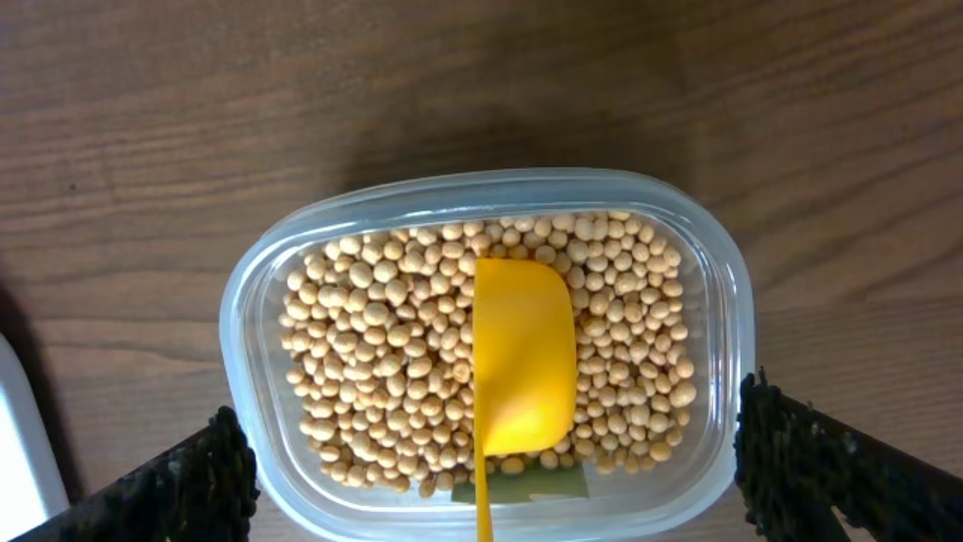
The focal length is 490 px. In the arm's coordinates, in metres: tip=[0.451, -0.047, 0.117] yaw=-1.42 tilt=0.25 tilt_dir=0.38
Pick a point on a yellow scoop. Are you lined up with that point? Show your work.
Yellow scoop: at (522, 354)
Going straight down, the gripper lands at: (487, 351)
Offset right in the picture ≈ 0.011 m
Offset up in the picture ≈ -0.001 m
Picture right, in the arm's axes = (cos(yaw), sin(yaw)) = (cos(-1.42), sin(-1.42)) = (0.150, -0.989)
Picture up, in the arm's axes = (-sin(yaw), cos(yaw)) = (0.989, 0.150)
Move = offset right × picture right + offset up × picture up = 0.011 × (0.150, -0.989) + (-0.001) × (0.989, 0.150) = (0.001, -0.011) m
Goal = tip + move = (0.451, -0.047) + (0.001, -0.011) = (0.452, -0.058) m
Length of the move = √(0.001² + (-0.011)²) = 0.011 m
Lined up (within 0.02 m)? 0.011 < 0.02, so yes
